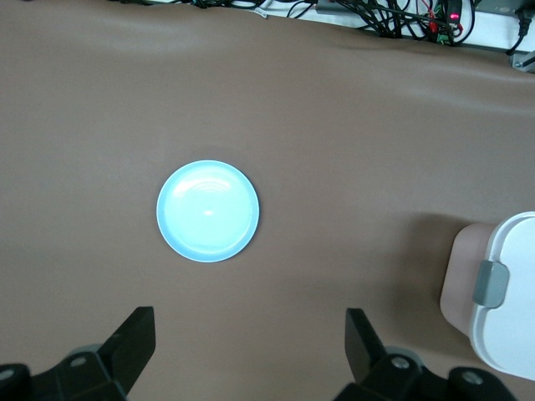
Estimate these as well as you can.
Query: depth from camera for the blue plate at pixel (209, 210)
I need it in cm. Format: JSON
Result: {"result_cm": 59.9}
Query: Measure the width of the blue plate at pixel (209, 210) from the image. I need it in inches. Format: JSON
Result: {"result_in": 7.4}
